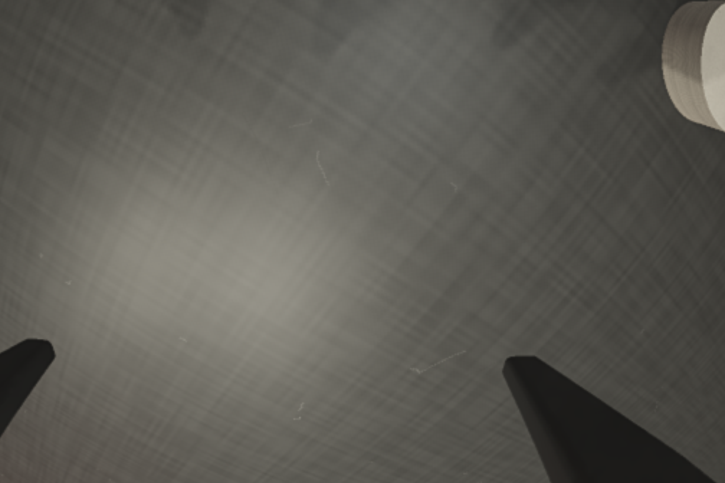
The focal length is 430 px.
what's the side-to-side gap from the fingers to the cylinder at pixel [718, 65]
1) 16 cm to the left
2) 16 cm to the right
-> 2
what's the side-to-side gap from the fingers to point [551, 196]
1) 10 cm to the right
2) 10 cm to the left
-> 1
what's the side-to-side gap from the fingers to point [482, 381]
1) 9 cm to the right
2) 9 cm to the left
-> 1
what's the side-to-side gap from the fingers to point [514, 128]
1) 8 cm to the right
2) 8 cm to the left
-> 1
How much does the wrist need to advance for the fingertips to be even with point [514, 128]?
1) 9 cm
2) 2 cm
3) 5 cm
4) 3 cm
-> 1
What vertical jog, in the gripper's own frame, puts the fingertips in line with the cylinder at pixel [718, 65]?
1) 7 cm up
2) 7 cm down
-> 1
